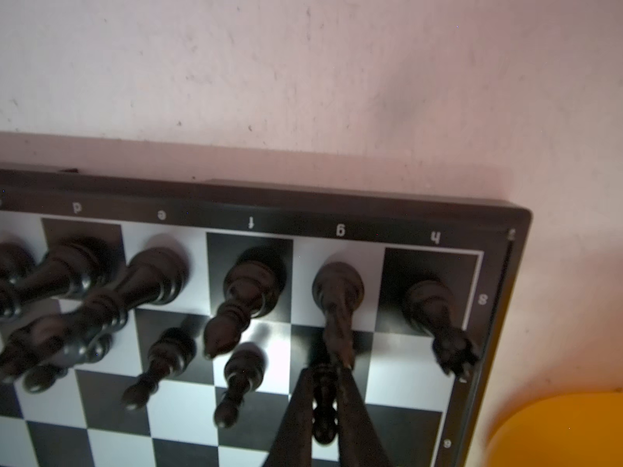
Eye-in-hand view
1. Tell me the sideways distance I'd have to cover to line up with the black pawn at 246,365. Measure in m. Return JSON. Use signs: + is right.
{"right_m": -0.027}
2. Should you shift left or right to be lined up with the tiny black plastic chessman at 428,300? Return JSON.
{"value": "right"}
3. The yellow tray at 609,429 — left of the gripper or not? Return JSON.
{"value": false}
